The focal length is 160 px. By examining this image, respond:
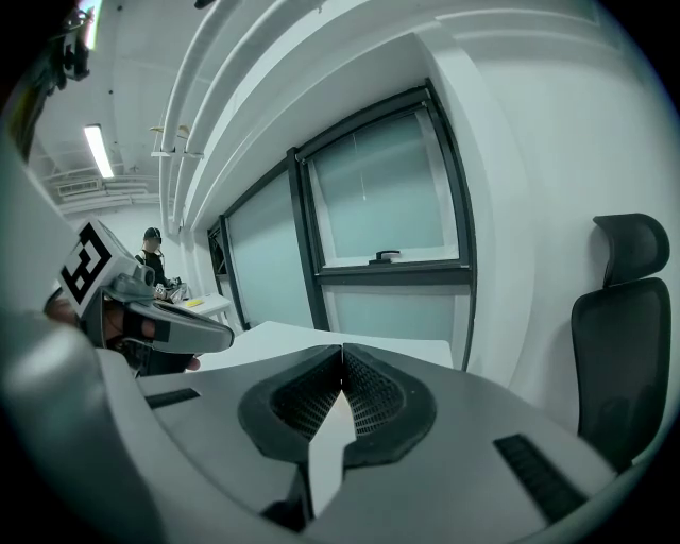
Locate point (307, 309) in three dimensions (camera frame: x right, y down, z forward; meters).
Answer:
(-0.269, 0.314, 1.213)

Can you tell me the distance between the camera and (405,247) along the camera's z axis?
0.72 metres

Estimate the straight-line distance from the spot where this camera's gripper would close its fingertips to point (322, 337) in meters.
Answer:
0.49

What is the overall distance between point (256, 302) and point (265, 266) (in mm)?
601

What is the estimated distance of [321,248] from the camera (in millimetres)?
1007

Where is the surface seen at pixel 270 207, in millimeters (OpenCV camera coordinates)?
(-606, -521, 1241)

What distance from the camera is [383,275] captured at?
758mm

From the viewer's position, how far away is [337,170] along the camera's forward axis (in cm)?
83.1

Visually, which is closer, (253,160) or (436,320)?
(436,320)

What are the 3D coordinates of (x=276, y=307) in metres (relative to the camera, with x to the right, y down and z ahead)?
(-0.647, 0.378, 1.500)

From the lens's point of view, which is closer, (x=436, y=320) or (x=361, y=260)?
(x=436, y=320)

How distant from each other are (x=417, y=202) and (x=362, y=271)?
41.7cm

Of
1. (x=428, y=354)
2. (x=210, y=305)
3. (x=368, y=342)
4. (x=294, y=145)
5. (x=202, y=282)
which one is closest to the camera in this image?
(x=428, y=354)

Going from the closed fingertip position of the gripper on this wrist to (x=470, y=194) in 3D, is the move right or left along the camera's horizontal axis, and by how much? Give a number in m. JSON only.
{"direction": "right", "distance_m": 0.461}

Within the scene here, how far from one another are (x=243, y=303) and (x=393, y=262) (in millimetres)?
2181

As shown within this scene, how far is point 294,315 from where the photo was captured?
1337 millimetres

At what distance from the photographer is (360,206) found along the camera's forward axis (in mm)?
807

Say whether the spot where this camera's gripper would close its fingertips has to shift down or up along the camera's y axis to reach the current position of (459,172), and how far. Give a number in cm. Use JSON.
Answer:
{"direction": "up", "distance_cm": 41.4}

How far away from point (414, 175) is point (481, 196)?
0.37m

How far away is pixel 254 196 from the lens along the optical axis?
1.37 m

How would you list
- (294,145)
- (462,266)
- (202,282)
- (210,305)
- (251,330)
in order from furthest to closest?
1. (202,282)
2. (210,305)
3. (294,145)
4. (251,330)
5. (462,266)

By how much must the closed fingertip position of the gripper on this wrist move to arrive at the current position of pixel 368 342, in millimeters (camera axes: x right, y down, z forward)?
(89, 179, 373)

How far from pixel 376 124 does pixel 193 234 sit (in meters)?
3.36

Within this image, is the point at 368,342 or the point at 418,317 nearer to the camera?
the point at 368,342

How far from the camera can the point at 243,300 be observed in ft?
6.67

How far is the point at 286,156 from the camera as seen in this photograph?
38.23 inches

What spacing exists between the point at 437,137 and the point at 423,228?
407 mm
